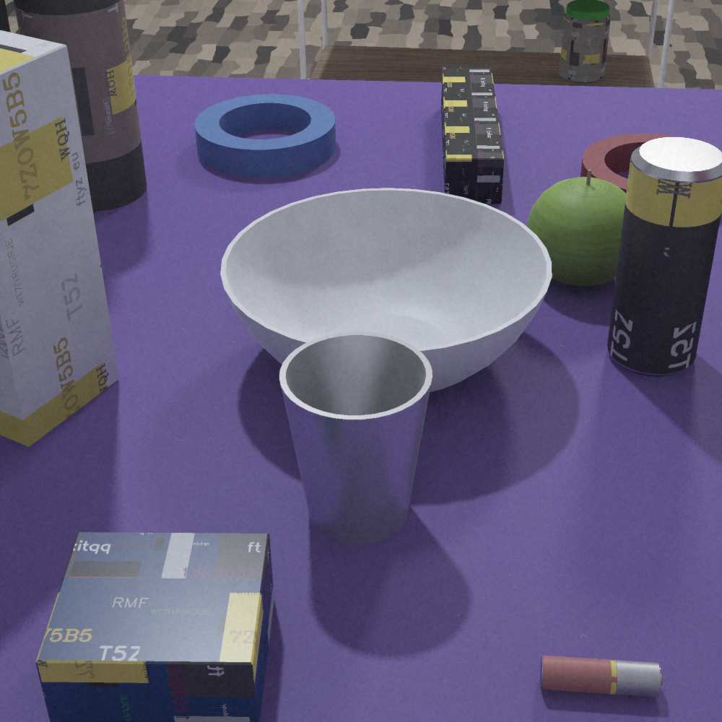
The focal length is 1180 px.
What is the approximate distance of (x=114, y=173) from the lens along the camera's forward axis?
0.884 m

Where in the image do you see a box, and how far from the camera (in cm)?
(159, 629), 48.8 cm

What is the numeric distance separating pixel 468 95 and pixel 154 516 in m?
0.513

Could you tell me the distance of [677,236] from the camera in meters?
0.649

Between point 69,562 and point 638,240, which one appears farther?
point 638,240

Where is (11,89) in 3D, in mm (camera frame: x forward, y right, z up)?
(571, -169, 131)

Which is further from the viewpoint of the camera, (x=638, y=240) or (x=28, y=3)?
(x=28, y=3)

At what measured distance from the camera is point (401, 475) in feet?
1.870

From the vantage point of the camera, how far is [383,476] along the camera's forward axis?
56.2cm

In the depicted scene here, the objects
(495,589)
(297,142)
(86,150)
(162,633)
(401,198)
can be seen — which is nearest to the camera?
(162,633)

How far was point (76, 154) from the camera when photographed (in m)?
0.623

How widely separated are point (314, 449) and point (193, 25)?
3.430 metres

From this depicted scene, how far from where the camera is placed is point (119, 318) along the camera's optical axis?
2.519 ft

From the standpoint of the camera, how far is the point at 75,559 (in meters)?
0.523

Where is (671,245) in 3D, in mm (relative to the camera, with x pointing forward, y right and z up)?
(652, 171, 64)

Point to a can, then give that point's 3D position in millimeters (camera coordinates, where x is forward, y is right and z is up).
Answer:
(666,255), at (656, 169, 59)

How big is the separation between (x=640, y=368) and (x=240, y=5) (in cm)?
347.9

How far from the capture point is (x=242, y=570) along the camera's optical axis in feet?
1.693

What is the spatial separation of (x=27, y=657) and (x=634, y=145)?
2.032 feet
